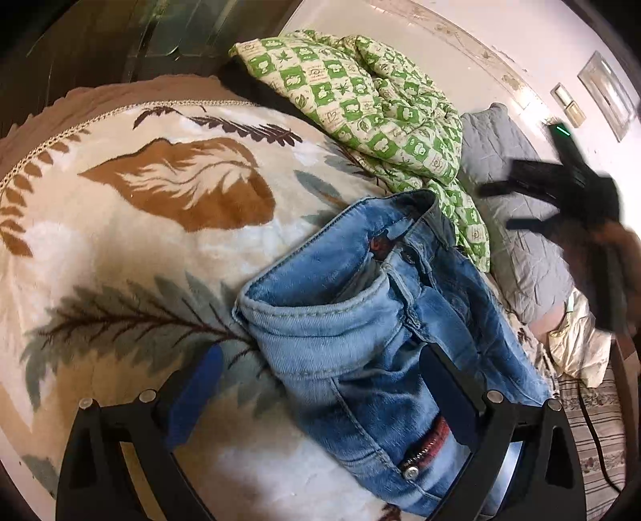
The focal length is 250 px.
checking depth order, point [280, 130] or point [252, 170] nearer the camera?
Point [252, 170]
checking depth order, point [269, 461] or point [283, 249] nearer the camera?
Point [269, 461]
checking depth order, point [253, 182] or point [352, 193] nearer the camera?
Point [253, 182]
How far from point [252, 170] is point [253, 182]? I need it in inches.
Roughly 0.5 inches
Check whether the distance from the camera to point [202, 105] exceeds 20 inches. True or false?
False
